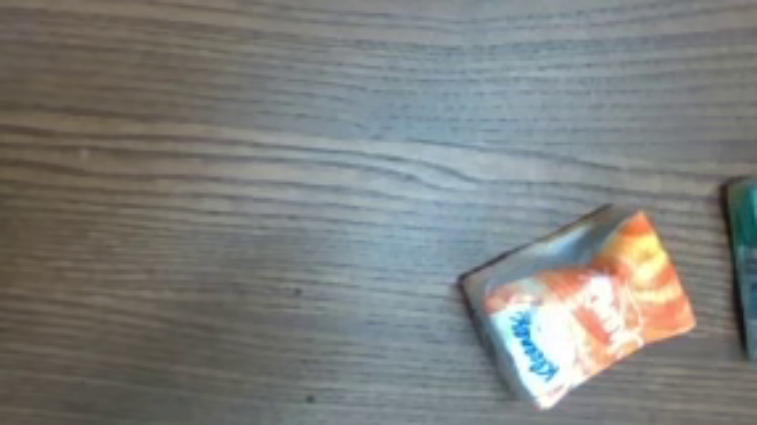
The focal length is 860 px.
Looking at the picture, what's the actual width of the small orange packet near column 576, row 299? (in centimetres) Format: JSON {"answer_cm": 8}
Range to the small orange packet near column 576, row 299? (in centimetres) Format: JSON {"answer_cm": 32}
